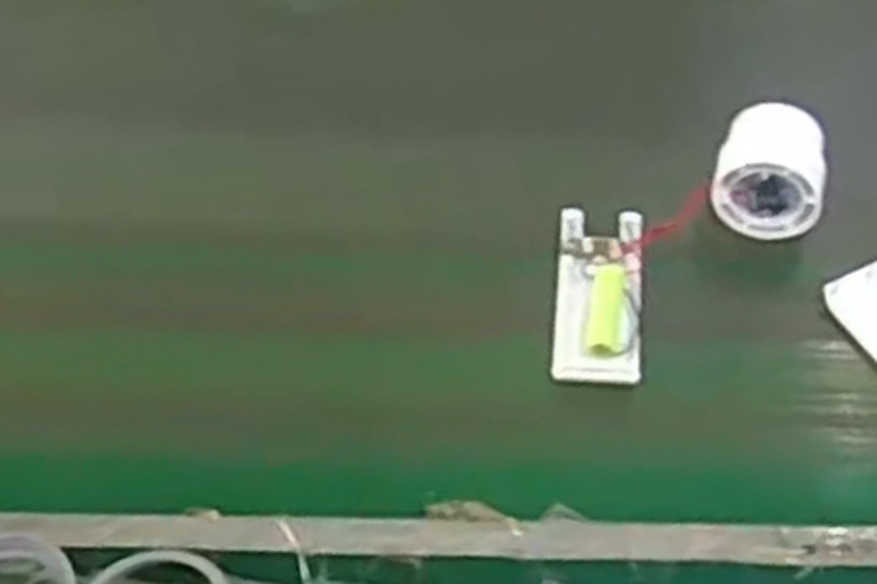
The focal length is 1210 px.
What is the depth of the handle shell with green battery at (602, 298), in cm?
59.2
